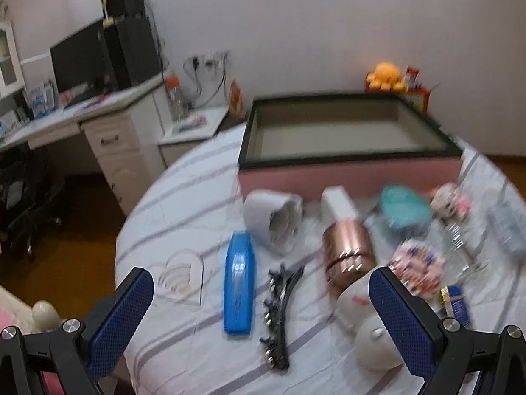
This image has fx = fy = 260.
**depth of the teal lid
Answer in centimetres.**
23.4 centimeters

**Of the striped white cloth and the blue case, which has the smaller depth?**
the striped white cloth

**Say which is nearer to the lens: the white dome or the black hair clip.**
the white dome

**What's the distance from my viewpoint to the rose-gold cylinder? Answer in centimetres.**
19.2 centimeters

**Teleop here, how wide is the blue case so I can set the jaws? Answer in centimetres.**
2.6 centimeters

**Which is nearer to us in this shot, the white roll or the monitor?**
the white roll

